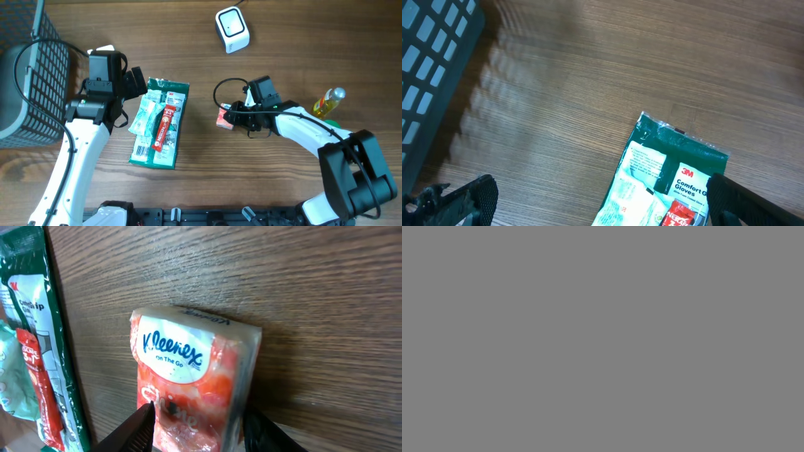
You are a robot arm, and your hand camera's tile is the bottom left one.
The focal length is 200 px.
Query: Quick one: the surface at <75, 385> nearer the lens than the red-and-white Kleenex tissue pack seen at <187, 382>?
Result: no
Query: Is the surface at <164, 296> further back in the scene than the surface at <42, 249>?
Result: no
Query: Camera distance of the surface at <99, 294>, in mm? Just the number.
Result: 143
